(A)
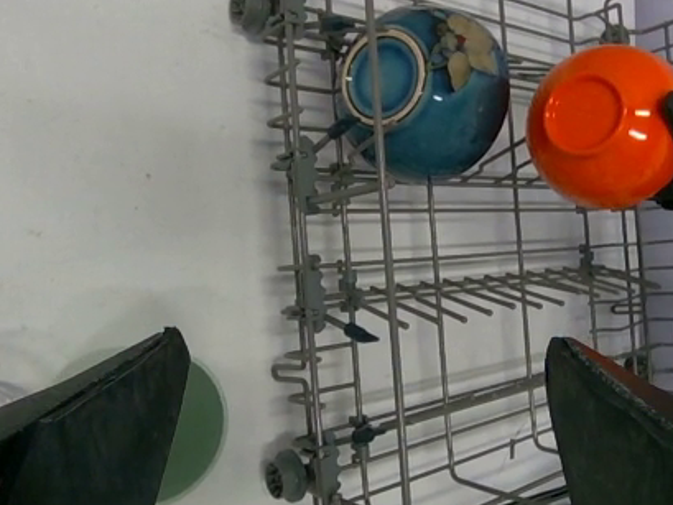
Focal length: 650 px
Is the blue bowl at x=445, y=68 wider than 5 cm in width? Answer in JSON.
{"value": true}
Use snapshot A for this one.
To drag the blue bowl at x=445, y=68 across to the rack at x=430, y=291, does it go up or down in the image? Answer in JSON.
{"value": "down"}
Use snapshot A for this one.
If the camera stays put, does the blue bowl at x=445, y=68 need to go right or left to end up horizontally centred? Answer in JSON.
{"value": "left"}
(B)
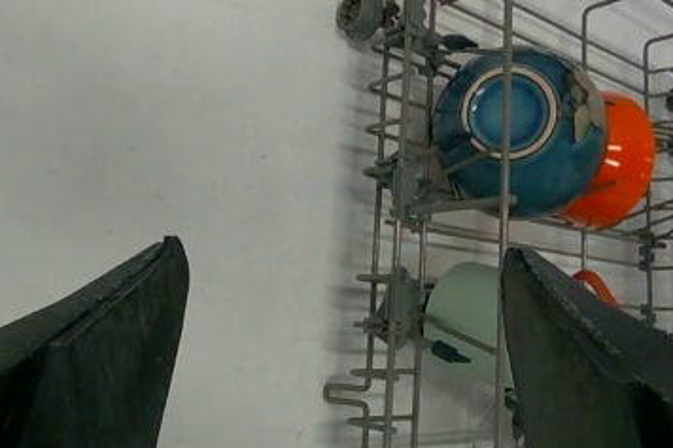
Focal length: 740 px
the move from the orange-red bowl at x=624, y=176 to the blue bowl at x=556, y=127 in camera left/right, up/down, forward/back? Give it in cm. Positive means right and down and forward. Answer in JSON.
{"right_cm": -7, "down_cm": -3, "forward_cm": -8}
